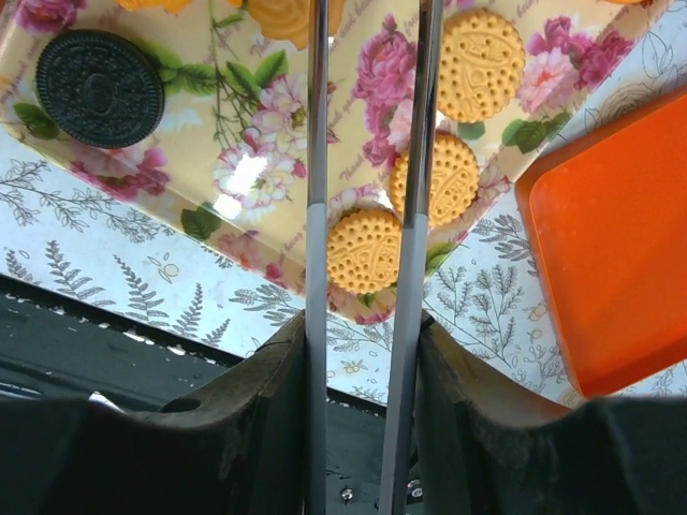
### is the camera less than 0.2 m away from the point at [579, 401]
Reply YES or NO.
NO

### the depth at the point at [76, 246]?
0.237 m

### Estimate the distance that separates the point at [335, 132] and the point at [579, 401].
0.293 m

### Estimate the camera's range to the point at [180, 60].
0.201 m

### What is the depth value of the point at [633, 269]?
0.303 m

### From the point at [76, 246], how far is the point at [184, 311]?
0.063 m

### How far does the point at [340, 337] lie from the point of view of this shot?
0.290 m

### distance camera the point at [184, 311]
0.264 m

